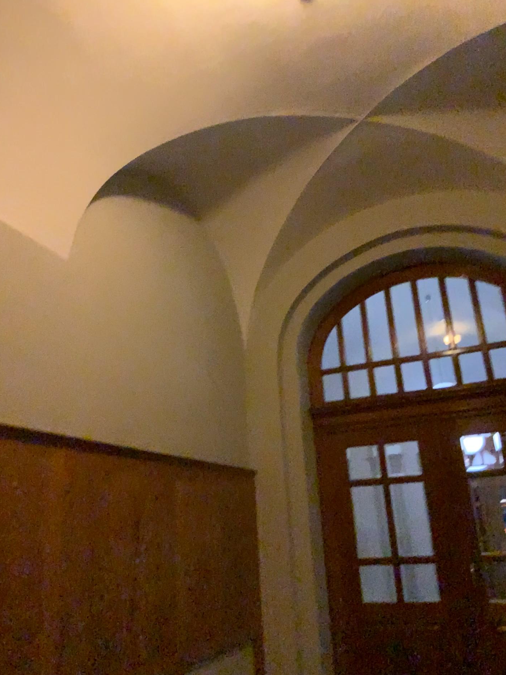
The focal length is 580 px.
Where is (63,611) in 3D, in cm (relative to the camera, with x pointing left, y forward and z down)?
(96, 295, 139)

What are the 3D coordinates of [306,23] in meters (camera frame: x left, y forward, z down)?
(-0.33, 3.60, -1.97)

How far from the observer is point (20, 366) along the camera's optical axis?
9.83 ft

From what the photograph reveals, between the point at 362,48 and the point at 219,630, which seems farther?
the point at 219,630

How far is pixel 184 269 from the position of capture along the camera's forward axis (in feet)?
16.3

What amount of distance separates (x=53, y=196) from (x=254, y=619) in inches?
151

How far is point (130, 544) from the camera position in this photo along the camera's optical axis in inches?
139

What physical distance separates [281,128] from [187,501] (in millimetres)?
2954

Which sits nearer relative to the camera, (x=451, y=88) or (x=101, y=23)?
(x=101, y=23)

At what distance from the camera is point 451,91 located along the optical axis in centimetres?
421

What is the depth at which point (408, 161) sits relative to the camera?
4.97m

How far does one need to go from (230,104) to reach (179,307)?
1612 millimetres

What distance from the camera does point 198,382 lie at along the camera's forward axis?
4.81 m

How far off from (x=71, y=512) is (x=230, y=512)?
2003mm

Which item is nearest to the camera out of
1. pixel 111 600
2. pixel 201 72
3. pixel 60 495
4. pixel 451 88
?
pixel 60 495

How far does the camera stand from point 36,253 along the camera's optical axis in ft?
10.7

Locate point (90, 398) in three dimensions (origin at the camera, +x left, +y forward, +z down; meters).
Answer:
(0.98, 3.48, 0.37)

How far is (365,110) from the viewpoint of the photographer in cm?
442

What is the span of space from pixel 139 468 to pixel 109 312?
3.42 ft

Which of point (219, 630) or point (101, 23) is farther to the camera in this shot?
point (219, 630)

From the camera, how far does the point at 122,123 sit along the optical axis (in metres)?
3.66

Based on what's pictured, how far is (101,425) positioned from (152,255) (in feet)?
4.95

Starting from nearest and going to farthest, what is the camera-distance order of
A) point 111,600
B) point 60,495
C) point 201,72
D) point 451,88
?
point 60,495
point 111,600
point 201,72
point 451,88
